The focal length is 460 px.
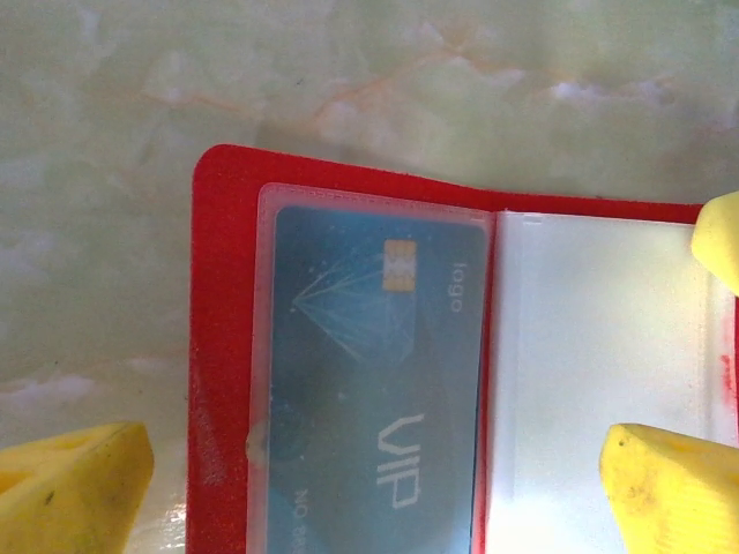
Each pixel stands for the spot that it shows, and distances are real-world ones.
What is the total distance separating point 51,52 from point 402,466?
121 millimetres

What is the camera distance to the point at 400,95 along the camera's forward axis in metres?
0.117

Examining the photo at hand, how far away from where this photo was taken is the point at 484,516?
11.6cm

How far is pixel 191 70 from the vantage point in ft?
0.348

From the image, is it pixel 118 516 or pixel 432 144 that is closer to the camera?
pixel 118 516

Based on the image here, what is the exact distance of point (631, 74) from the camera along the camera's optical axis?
0.429 ft

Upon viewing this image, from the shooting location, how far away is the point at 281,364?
89 millimetres

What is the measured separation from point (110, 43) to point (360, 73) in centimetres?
5.8

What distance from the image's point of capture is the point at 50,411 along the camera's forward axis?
0.330ft

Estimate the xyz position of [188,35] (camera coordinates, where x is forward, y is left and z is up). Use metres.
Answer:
(0.106, 0.043, 0.057)

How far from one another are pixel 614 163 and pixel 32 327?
0.155 meters

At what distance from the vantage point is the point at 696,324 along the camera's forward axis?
12.7 cm

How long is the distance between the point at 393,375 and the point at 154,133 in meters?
0.078

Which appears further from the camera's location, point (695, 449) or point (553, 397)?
point (553, 397)

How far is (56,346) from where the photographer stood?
10.1cm

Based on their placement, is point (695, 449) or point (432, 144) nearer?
point (695, 449)

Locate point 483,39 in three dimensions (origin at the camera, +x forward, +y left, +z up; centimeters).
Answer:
(12.1, -3.1, 6.4)

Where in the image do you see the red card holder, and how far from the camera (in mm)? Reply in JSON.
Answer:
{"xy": [225, 347], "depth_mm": 85}
